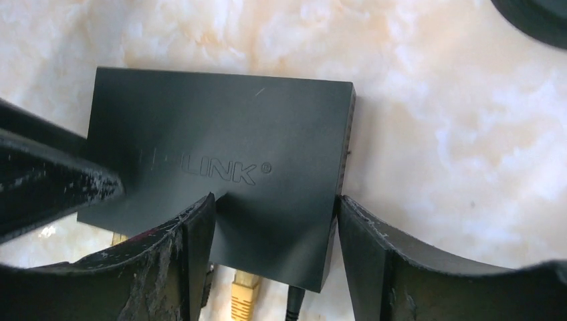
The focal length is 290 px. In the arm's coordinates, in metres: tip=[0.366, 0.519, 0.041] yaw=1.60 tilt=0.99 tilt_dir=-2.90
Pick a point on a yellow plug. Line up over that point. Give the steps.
Yellow plug: pixel (247, 281)
Where the gripper would land: (276, 202)
Gap right in the picture ≈ -0.017 m
Gap up in the picture ≈ -0.043 m
Picture right, in the arm's axes = (cos(yaw), sin(yaw)) = (cos(1.60), sin(1.60)) = (-0.029, 1.000)
Picture up, in the arm's axes = (-sin(yaw), cos(yaw)) = (-1.000, -0.029)
Move = gap right × picture right + gap up × picture up = -0.017 × (-0.029, 1.000) + (-0.043) × (-1.000, -0.029) = (0.043, -0.016) m
New position = tip + move = (0.366, 0.519) + (0.043, -0.016) = (0.409, 0.503) m
Length of the move = √(0.043² + (-0.016)²) = 0.046 m
Lined up already (within 0.02 m)? 0.046 ≥ 0.02, so no
